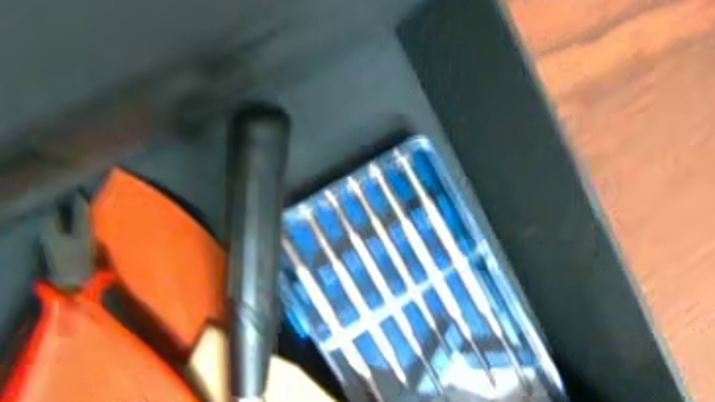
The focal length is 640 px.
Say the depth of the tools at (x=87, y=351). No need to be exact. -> The tools at (x=87, y=351) sit about 0.18 metres away.
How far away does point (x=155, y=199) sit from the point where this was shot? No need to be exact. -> 0.21 metres.
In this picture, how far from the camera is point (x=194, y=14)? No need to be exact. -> Depth: 0.15 metres.
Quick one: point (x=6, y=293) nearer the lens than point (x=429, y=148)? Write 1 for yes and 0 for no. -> 1
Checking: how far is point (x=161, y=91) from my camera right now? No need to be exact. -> Around 0.15 metres.
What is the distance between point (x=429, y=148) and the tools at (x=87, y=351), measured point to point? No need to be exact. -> That's roughly 0.13 metres.
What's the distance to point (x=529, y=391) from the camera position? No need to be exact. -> Roughly 0.24 metres from the viewpoint.
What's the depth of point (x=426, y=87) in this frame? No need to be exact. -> The depth is 0.24 metres.
